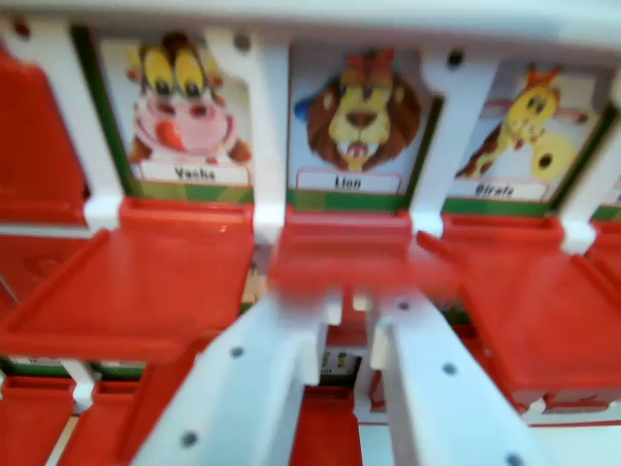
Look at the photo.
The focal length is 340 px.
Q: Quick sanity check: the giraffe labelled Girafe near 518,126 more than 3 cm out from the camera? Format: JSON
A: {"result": true}
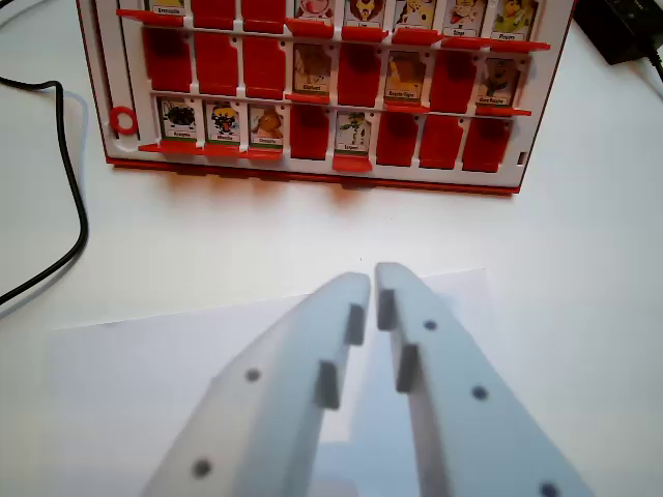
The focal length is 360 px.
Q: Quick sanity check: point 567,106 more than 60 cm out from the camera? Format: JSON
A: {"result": false}
